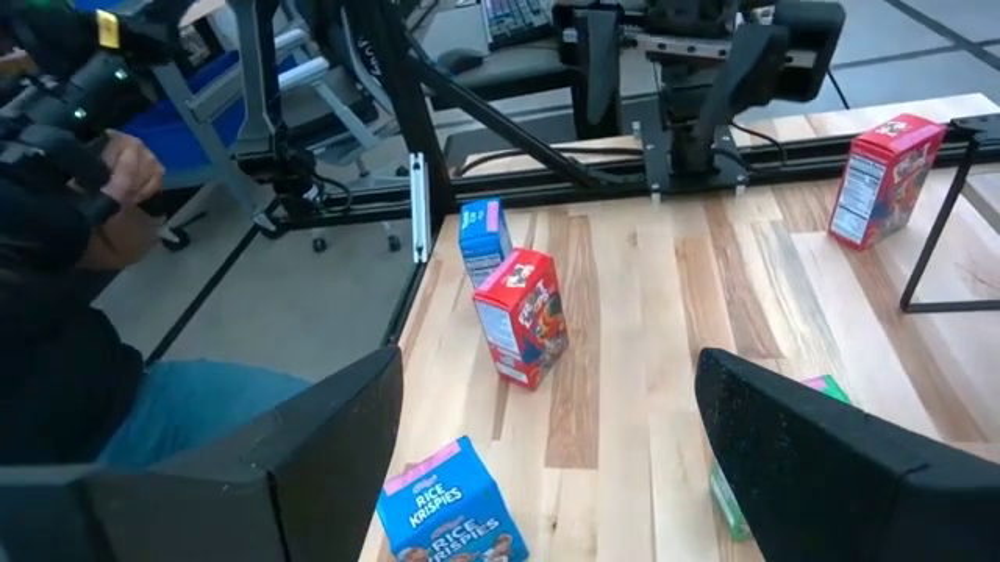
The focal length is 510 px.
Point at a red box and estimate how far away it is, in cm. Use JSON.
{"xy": [894, 153], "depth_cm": 47.2}
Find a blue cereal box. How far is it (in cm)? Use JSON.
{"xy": [485, 236], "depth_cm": 50.9}
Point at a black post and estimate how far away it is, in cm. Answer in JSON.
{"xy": [414, 116], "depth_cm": 66.9}
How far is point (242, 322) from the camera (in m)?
2.070
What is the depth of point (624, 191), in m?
0.711
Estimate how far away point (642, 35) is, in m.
0.357
